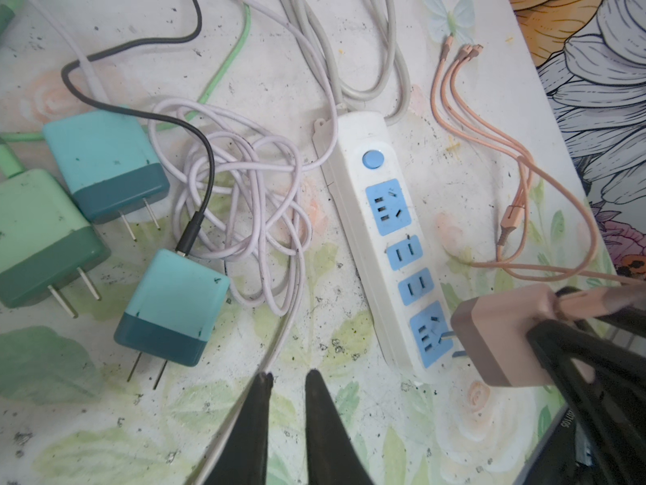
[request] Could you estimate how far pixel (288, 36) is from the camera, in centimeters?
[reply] 21.5 centimeters
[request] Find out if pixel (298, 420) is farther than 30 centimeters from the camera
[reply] No
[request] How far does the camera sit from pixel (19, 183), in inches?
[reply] 4.0 inches
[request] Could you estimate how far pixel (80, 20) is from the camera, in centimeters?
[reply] 14.0 centimeters
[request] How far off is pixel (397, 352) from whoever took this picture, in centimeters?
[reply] 20.1 centimeters
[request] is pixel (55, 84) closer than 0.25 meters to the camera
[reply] Yes
